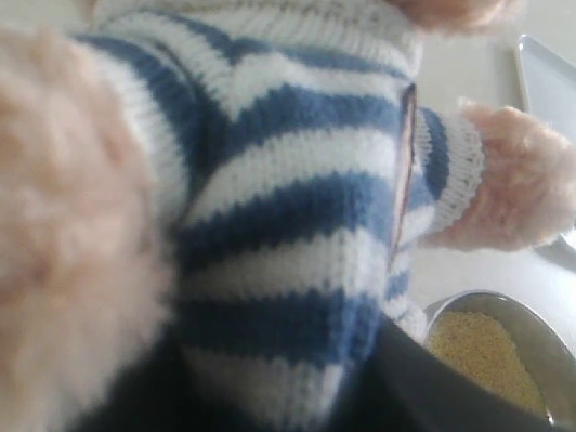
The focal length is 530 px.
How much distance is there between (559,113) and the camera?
22.38 inches

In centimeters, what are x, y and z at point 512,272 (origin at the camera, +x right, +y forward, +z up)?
(16.9, 41.2, -4.2)

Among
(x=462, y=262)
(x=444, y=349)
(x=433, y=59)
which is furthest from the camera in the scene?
(x=433, y=59)

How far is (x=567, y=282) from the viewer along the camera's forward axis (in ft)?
1.462

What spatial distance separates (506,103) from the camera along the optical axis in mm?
515

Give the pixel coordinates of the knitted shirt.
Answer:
(282,235)

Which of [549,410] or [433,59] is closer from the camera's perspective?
[549,410]

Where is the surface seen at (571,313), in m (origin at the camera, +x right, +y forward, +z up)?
(0.220, 0.430, -0.075)

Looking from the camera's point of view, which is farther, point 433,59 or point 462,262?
point 433,59

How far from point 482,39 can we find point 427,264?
0.298 metres

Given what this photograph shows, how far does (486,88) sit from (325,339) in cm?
50.2

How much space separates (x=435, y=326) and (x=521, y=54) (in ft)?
1.339

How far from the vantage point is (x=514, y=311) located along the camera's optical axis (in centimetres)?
29.0

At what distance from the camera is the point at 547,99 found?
0.568 m

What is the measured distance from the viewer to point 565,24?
686 mm

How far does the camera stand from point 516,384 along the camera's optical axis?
30.1 cm

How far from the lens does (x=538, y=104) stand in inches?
21.73

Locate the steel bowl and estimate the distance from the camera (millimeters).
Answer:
(562, 364), 298 millimeters
